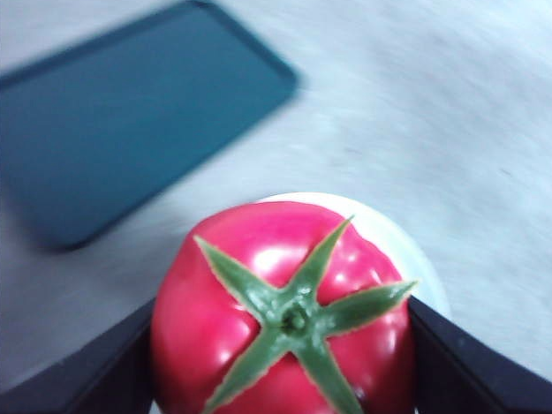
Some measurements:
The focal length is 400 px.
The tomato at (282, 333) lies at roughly 9 centimeters from the camera.
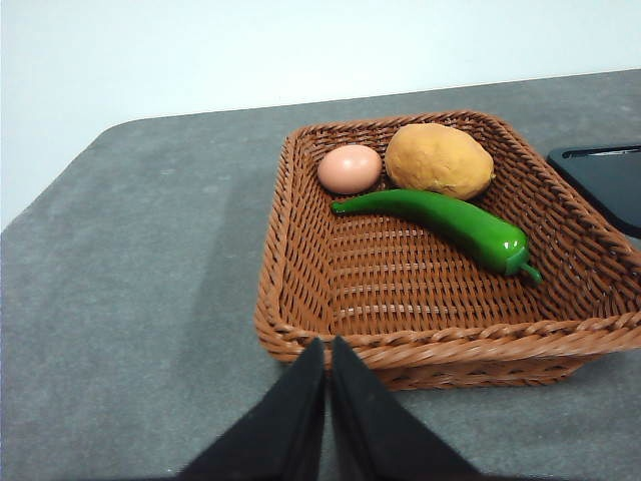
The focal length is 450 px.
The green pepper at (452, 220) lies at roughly 32 centimeters from the camera.
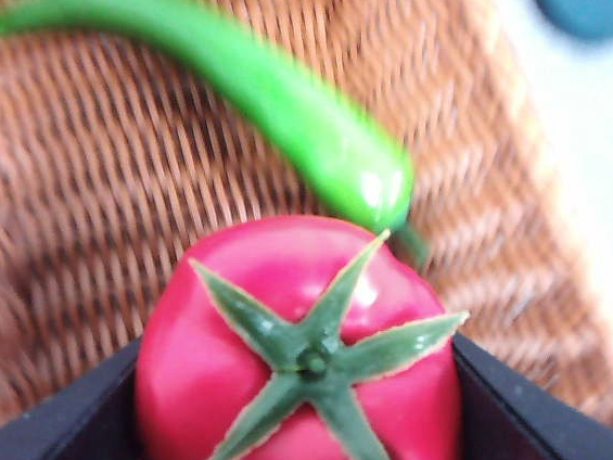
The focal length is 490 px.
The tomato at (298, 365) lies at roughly 9 centimeters from the camera.
